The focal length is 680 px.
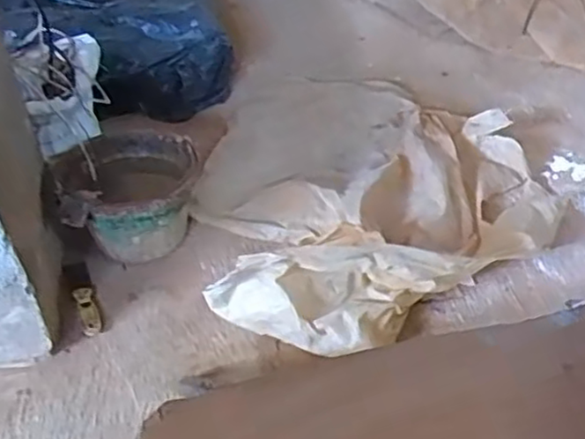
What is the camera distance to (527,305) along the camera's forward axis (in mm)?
1096

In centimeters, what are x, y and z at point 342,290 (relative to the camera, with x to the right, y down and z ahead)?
(7.4, 10.5, 101.2)

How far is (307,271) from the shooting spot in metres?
0.967

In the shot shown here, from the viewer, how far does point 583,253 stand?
1.196 meters

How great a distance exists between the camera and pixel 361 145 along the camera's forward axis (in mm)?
1455

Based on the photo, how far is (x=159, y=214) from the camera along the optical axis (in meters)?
1.138

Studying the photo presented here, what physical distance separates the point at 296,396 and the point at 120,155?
37.47 inches

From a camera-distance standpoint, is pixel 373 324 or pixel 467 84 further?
pixel 467 84

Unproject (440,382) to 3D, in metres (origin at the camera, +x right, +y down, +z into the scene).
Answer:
(0.090, 0.098, 0.411)

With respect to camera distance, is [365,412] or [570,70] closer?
[365,412]

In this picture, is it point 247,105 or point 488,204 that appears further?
point 247,105

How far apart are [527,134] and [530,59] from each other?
1.244 ft

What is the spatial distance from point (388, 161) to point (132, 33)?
0.677 meters

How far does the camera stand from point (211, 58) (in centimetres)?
153.6

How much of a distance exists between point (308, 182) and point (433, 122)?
0.318 metres

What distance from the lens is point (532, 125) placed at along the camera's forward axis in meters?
1.537

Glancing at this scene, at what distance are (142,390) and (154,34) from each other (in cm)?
88.5

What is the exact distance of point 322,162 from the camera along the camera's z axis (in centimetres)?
143.3

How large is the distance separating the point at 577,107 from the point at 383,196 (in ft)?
2.111

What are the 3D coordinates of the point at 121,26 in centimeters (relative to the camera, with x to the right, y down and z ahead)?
(-39.1, -44.2, 157.9)

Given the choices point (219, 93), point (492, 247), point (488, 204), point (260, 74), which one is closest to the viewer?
point (492, 247)

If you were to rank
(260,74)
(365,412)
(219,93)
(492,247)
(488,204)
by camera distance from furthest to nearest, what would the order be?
(260,74)
(219,93)
(488,204)
(492,247)
(365,412)

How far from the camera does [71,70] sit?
50.98 inches
